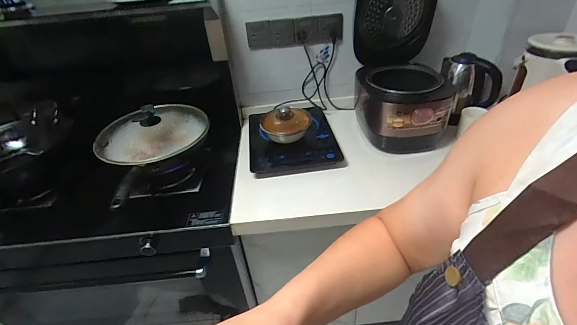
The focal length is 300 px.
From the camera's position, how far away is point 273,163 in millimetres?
945

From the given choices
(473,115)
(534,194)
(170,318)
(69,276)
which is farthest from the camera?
(170,318)

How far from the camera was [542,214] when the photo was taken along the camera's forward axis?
0.189 metres

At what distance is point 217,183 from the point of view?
1053 mm

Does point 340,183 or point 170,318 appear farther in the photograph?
point 170,318

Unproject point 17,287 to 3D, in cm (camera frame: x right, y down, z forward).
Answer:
(-80.4, 37.0, 88.8)

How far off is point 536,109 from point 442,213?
0.391 ft

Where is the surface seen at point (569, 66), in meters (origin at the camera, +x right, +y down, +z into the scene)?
(0.799, -0.271, 0.849)

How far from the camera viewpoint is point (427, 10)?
1016mm

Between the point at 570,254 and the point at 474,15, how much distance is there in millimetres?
1291

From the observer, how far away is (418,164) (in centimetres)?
97.7

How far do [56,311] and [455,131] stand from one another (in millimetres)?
1559

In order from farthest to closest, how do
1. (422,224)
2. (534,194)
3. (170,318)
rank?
1. (170,318)
2. (422,224)
3. (534,194)

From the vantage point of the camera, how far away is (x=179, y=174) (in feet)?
3.158

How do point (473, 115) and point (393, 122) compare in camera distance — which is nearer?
point (393, 122)

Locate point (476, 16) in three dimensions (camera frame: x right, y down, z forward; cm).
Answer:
(73.3, -57.1, 116.7)

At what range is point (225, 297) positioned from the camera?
1408 mm

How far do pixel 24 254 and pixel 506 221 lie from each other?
1083 mm

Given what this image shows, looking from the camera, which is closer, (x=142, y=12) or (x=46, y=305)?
(x=142, y=12)

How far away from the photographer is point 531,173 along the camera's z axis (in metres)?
0.204

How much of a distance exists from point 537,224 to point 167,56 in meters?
1.264

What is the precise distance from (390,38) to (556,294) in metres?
1.040

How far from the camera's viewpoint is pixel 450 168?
0.952 feet
